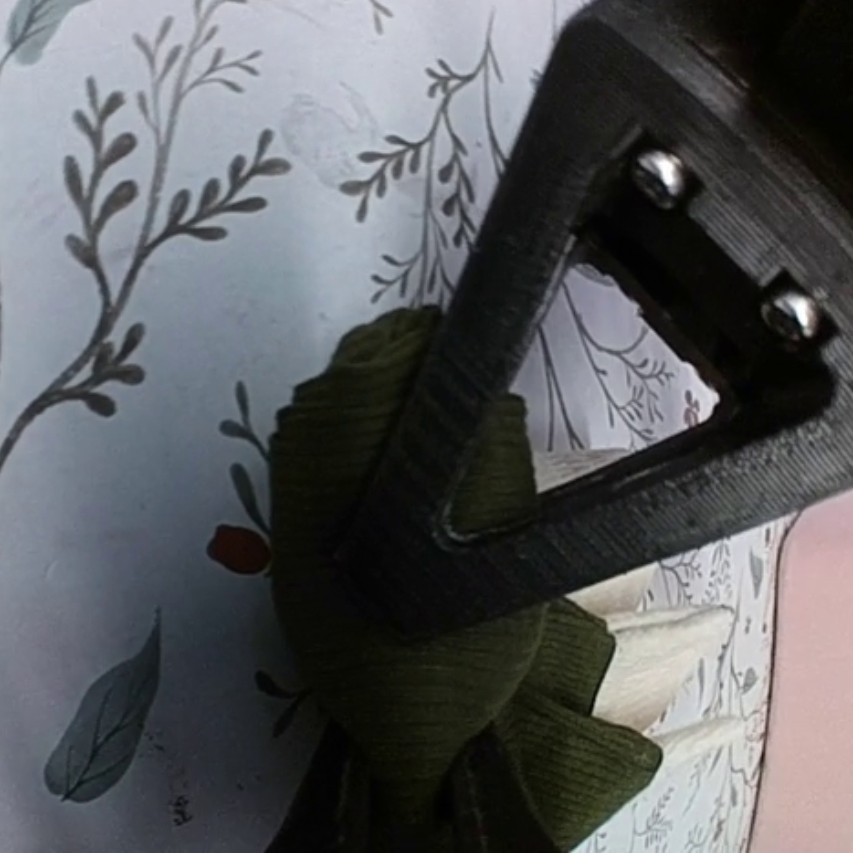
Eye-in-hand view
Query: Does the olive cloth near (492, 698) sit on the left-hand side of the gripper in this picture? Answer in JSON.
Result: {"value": false}
